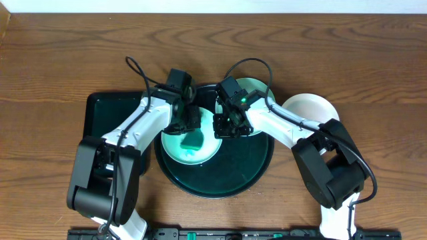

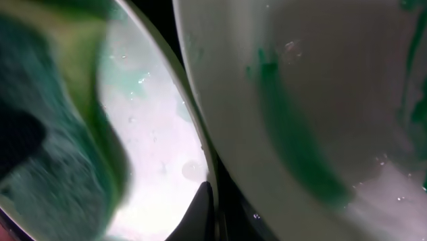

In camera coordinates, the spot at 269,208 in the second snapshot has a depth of 77mm.
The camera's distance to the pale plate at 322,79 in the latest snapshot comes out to 62mm.
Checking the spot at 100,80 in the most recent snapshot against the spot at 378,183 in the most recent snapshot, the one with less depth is the spot at 378,183 in the most recent snapshot.
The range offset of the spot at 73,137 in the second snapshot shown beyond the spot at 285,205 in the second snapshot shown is 40mm.
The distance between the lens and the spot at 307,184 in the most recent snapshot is 76mm.
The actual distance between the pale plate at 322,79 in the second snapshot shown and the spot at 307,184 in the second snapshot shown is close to 36mm.
